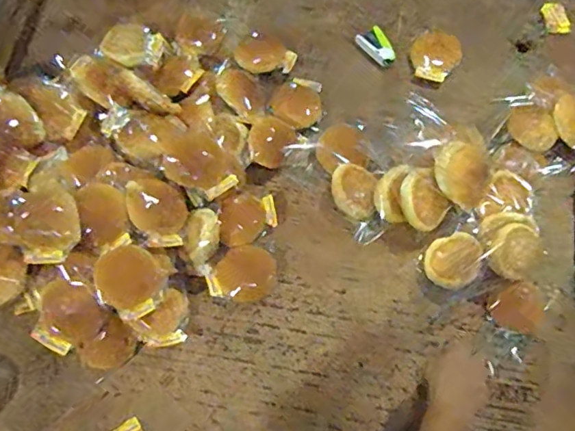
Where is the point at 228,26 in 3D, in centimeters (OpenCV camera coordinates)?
(-11.1, -36.2, 104.6)

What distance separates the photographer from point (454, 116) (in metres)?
0.97

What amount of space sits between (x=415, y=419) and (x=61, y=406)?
52.9cm

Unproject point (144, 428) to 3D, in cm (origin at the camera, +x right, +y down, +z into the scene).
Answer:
(-21.2, 31.7, 76.4)

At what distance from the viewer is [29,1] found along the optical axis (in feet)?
3.50

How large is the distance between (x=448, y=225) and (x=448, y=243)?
42mm

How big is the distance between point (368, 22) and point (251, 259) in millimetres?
557

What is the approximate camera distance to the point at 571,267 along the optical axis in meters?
0.82

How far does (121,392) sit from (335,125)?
22.25 inches

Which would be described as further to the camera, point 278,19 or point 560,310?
point 278,19

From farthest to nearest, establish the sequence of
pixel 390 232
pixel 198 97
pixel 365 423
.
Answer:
pixel 198 97 → pixel 390 232 → pixel 365 423

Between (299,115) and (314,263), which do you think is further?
(299,115)

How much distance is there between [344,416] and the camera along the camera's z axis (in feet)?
2.45

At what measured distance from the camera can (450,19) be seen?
41.49 inches

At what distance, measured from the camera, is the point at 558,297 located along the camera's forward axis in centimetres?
79.0

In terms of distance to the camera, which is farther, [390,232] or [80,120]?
[80,120]

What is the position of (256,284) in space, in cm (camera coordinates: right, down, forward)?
(-4.9, 11.1, 82.7)

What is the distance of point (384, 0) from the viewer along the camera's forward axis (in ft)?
3.55

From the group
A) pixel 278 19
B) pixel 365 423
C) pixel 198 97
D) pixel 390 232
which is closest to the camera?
pixel 365 423

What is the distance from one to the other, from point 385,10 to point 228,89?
38.4cm

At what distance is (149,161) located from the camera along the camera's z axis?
2.763ft

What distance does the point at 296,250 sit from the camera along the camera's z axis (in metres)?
0.85

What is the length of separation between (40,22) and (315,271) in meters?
0.74
